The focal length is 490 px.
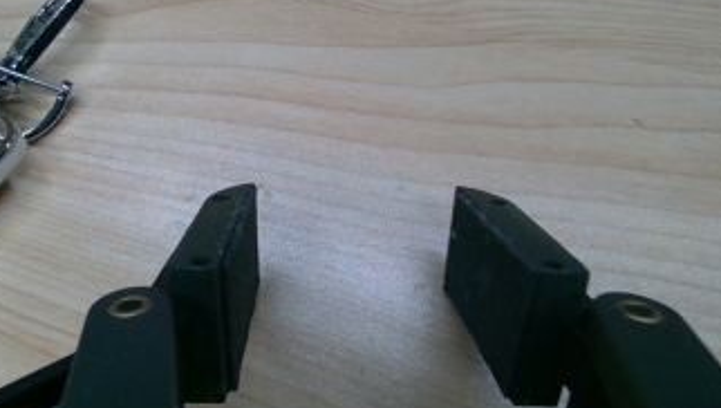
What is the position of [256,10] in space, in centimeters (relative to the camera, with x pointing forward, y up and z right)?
(15.6, 6.3, -3.4)

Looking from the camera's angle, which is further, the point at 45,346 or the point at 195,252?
the point at 45,346

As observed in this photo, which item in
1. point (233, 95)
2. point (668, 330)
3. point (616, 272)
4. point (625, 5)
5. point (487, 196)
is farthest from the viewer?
point (625, 5)

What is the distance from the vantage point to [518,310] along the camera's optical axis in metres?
0.074

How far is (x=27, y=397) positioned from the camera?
2.27 inches

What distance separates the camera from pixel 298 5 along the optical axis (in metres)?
0.157

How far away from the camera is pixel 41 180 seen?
12.0 centimetres

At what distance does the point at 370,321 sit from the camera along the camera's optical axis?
0.353 ft

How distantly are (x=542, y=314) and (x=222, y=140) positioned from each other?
3.61 inches

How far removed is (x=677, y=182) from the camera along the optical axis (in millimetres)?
130

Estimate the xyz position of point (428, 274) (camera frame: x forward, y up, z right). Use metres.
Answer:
(0.114, -0.016, 0.015)

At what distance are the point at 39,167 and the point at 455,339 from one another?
0.114 metres

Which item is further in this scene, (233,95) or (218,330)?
(233,95)

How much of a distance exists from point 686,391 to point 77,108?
0.147 m

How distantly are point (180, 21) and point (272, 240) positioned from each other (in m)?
0.085

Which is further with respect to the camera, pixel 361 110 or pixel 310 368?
pixel 361 110

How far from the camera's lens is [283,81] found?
5.54 inches

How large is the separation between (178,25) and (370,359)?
0.388ft

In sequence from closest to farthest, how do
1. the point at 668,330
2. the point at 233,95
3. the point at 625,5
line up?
the point at 668,330 → the point at 233,95 → the point at 625,5

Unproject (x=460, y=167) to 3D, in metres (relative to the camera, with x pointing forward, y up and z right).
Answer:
(0.129, 0.010, 0.025)

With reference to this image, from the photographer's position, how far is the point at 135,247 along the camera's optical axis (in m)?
0.112

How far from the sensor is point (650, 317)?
6.9cm

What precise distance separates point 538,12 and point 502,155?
0.059m
